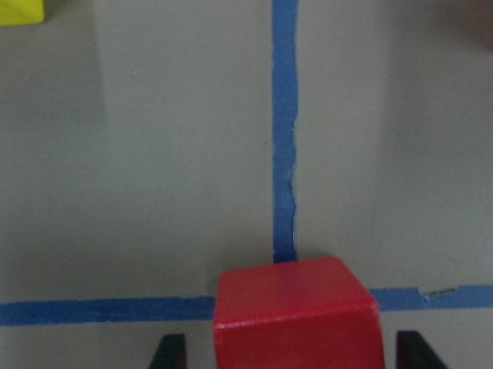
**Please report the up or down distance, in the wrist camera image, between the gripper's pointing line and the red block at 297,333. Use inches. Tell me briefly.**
Roughly 0.5 in up.

